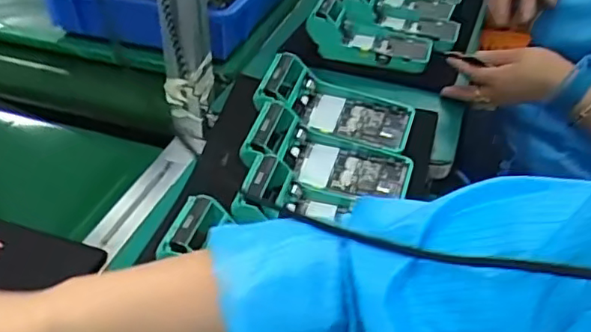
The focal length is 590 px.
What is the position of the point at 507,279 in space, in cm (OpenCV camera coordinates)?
(10.1, 5.4, 28.3)

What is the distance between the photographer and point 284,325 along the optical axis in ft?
1.138

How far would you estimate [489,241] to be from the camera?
310mm

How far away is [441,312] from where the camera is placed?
323 mm

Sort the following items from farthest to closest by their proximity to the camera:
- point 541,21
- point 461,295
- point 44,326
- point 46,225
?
point 46,225
point 541,21
point 44,326
point 461,295

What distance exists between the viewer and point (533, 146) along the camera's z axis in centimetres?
77.4

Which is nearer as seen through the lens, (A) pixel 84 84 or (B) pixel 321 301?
(B) pixel 321 301

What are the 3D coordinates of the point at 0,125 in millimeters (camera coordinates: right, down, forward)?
(-438, -60, 878)

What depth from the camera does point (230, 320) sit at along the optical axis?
34.7 centimetres

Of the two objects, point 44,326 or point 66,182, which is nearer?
point 44,326

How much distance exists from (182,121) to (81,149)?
290 mm

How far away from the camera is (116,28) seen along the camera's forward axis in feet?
2.549

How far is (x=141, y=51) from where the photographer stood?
2.557 ft

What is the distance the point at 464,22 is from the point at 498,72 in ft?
0.567

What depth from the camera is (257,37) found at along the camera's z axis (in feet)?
2.669

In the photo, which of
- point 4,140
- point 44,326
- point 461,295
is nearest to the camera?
point 461,295

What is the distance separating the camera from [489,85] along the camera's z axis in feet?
2.169

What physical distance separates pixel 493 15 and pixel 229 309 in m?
0.550

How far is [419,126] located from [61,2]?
19.50 inches

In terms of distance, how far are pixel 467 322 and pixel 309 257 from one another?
9.9 cm

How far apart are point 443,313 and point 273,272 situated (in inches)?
3.95

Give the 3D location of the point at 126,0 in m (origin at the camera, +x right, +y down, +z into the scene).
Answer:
(-0.205, -0.202, 0.724)
